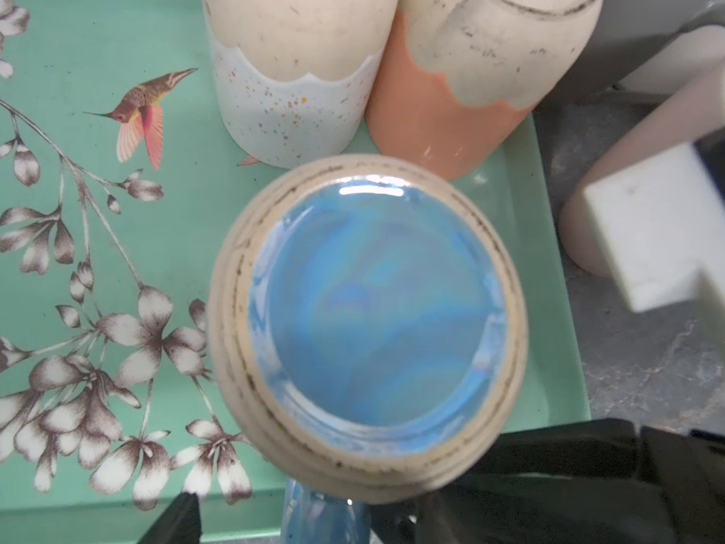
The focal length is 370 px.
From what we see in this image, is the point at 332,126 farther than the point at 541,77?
Yes

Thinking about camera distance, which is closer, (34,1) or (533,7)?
(533,7)

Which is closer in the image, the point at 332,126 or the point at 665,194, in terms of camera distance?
the point at 665,194

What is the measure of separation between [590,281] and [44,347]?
1.035ft

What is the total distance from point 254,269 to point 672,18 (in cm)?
23.9

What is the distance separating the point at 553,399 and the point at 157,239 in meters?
0.235

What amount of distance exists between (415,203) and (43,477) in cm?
20.1

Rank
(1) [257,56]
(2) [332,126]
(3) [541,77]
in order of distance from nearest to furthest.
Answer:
(1) [257,56] → (3) [541,77] → (2) [332,126]

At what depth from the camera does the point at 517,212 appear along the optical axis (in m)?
0.253

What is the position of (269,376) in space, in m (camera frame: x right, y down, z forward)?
(-0.021, 0.022, 0.080)

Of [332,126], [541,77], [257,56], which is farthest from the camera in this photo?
[332,126]

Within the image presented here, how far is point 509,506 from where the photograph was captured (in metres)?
0.098

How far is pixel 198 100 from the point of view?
0.220 m

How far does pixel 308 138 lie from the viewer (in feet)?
0.661

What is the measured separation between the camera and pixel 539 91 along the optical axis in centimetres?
18.9

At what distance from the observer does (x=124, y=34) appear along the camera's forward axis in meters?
0.220

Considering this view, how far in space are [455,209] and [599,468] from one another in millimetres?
93

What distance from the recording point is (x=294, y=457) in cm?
7.8

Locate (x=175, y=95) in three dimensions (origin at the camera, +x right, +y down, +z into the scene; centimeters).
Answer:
(-11.4, -10.0, 21.7)

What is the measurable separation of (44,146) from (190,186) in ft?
0.276

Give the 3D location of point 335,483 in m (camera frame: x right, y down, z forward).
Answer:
(-0.006, 0.044, 0.080)

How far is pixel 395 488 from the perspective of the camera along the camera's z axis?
0.083m

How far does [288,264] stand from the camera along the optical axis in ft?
0.291
